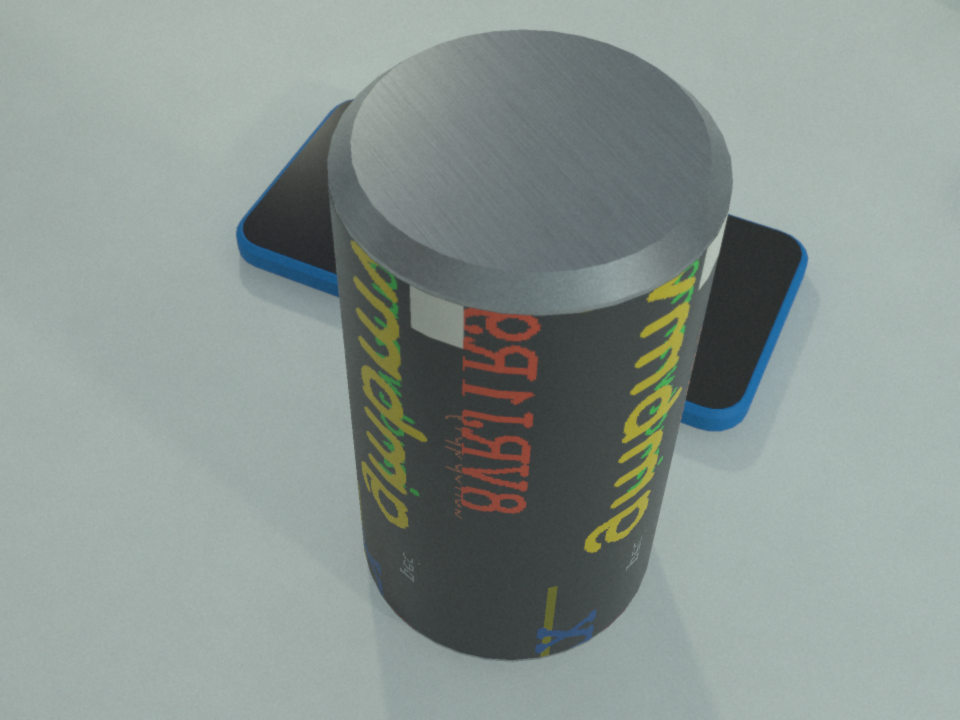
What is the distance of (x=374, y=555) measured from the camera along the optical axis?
28.1 cm

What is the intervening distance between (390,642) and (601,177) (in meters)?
0.129

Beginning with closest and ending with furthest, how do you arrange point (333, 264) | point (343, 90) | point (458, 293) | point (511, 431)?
point (458, 293)
point (511, 431)
point (333, 264)
point (343, 90)

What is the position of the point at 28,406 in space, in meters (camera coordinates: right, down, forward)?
(-0.113, 0.012, 0.327)

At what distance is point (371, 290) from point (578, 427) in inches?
1.64

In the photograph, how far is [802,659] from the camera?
0.942 ft

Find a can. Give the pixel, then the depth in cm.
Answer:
[520,327], 19.6 cm

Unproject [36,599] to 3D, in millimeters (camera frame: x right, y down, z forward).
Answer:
(-99, 54, 293)

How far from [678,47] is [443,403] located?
24.4 centimetres

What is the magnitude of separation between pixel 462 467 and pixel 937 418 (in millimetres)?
157

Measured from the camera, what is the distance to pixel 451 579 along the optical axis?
259 millimetres

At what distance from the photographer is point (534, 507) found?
0.769 ft

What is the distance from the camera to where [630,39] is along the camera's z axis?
0.425 meters

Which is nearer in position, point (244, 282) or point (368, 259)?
point (368, 259)

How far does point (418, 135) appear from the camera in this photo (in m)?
0.211

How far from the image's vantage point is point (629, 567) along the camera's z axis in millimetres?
272

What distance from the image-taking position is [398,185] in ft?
0.668

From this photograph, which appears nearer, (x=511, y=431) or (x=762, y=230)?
(x=511, y=431)
